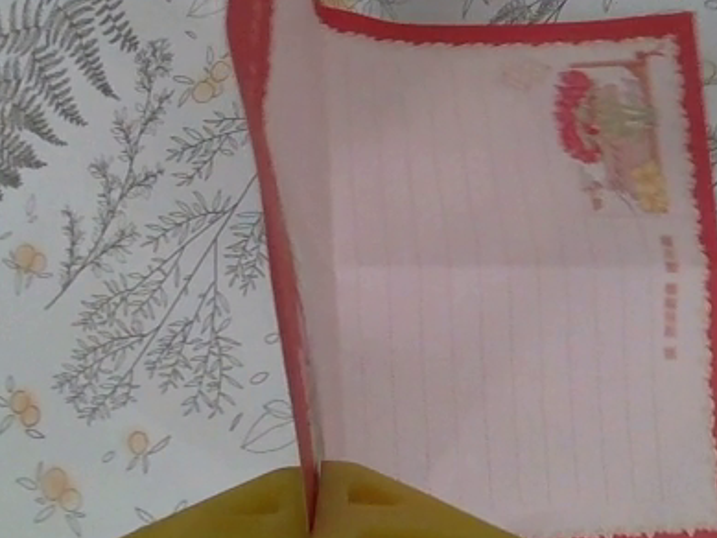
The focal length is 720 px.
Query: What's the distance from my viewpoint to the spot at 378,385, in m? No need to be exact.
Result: Around 0.24 m.
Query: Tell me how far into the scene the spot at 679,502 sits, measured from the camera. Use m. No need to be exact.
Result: Around 0.23 m.
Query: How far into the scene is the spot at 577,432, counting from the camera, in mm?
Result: Around 235 mm.
